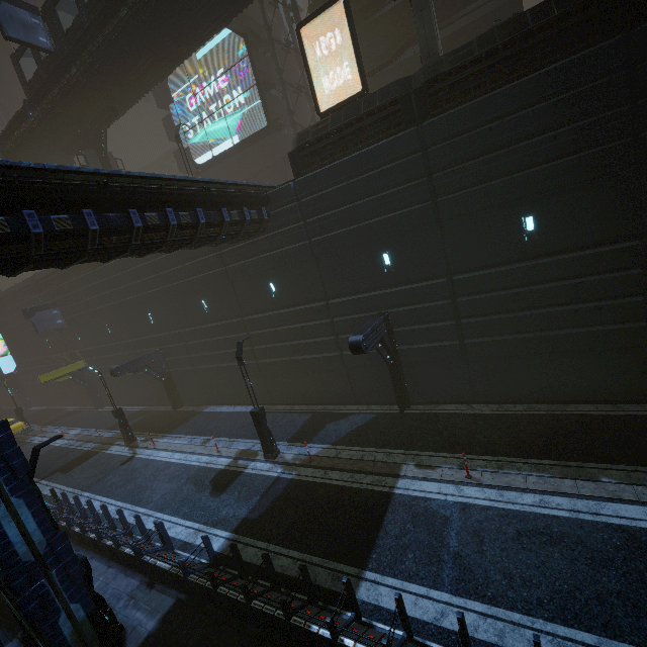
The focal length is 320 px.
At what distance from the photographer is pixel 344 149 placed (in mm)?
14320

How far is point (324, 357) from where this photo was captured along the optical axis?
17.6 meters

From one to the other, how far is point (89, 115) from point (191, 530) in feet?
98.7

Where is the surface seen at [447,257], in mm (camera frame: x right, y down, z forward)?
(5219, -2790, 13633)

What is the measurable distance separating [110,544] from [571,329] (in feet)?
60.2

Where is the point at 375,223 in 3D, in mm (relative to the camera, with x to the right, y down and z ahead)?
(2277, -4355, 14148)

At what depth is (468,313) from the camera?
1354 cm

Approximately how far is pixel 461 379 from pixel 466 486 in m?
5.38

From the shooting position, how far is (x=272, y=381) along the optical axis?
20312mm

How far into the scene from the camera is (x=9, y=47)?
163 ft

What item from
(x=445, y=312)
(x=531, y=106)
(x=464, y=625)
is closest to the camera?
(x=464, y=625)

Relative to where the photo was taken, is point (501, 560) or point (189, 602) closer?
point (501, 560)

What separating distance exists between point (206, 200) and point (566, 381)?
1590cm

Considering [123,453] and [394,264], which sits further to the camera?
[123,453]

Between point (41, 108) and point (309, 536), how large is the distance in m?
32.6

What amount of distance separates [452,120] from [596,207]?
226 inches

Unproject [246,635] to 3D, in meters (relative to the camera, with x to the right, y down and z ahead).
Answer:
(-1.89, 7.61, 7.90)

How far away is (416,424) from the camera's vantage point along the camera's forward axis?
14469 mm

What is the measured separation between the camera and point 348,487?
11797mm

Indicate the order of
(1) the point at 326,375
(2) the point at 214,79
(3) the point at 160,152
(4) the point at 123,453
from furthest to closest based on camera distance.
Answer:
(3) the point at 160,152 → (2) the point at 214,79 → (4) the point at 123,453 → (1) the point at 326,375

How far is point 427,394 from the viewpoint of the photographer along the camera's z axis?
51.8 feet

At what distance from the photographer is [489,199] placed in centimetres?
1196

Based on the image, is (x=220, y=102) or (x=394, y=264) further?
(x=220, y=102)
